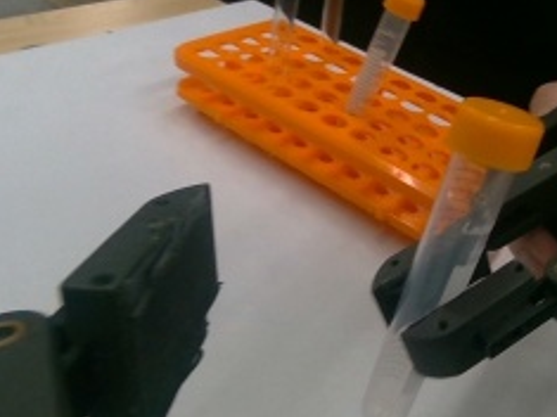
<question>What's the distance from my viewpoint to the tube at (449, 254)? Reply in plain English.</question>
<answer>The depth is 13.3 cm.</answer>
<question>Tell me the distance from the viewpoint to the surface at (148, 119). Reply in plain English.</question>
<answer>Depth: 38.4 cm.</answer>
<question>which is nearer, the surface at (375, 164) or the surface at (31, 77)
Reply in plain English.</question>
<answer>The surface at (375, 164) is closer to the camera.</answer>
<question>I need the actual distance from the tube at (449, 254) to the surface at (27, 252), not the on-screen one. Reply in plain English.</question>
<answer>I'd say 22.3 cm.</answer>
